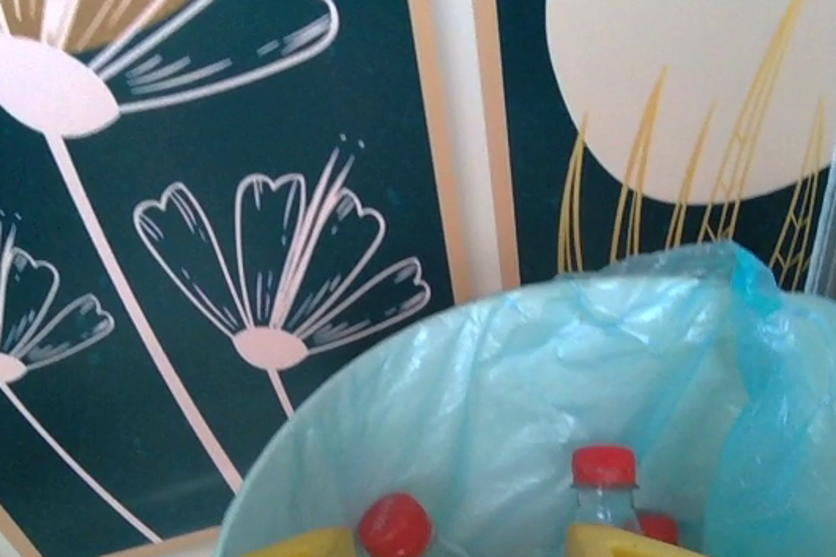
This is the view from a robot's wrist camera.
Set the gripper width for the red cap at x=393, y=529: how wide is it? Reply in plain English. That'd be about 3.0 centimetres.
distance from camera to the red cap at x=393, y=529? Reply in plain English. About 26.4 centimetres from the camera.
